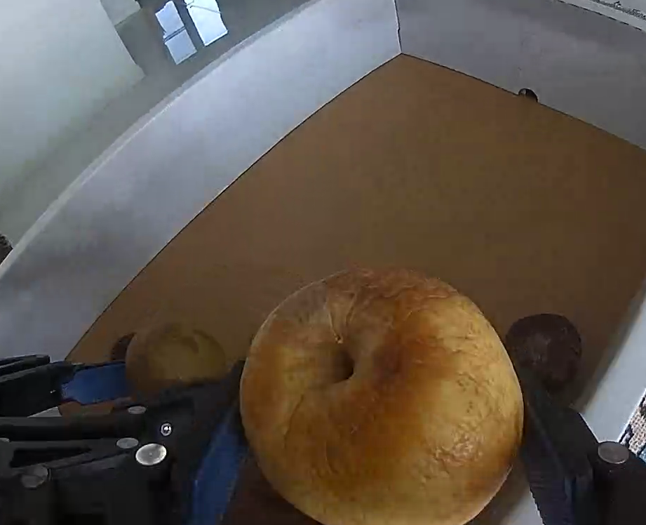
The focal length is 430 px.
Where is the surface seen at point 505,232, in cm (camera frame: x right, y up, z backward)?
(11.5, 1.9, -25.6)

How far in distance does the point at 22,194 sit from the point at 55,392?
1.939 metres

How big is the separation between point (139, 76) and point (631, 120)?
1.989 metres

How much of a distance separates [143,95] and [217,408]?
6.413 feet

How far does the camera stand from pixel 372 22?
0.347 metres

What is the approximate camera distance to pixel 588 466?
0.066 m

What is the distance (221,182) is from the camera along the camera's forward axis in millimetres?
340

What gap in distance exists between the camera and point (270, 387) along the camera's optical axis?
3.72 inches

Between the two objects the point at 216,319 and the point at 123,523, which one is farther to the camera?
the point at 216,319

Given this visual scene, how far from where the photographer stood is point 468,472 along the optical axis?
79mm

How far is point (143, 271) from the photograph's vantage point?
0.326 m

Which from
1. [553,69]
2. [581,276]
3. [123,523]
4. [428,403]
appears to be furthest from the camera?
[553,69]

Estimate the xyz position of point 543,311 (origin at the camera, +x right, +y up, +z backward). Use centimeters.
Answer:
(12.5, -2.8, -22.2)

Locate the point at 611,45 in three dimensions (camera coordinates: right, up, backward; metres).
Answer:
(0.192, 0.150, -0.219)

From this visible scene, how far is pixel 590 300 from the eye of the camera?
0.215m

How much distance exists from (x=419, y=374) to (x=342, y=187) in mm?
243

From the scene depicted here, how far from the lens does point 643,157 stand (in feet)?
0.825

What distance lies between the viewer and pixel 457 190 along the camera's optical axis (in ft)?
0.929

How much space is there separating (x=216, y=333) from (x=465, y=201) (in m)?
0.187

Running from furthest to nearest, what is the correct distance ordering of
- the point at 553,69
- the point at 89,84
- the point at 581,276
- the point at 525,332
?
the point at 89,84 > the point at 553,69 > the point at 581,276 > the point at 525,332

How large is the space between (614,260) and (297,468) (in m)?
0.234

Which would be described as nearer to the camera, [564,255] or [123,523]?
[123,523]

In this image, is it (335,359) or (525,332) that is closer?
(335,359)
